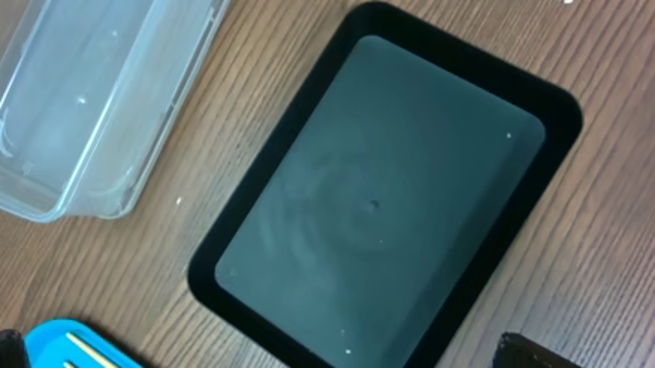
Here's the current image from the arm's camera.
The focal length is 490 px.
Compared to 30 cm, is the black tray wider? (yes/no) no
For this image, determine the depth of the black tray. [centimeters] approximately 38.4 cm
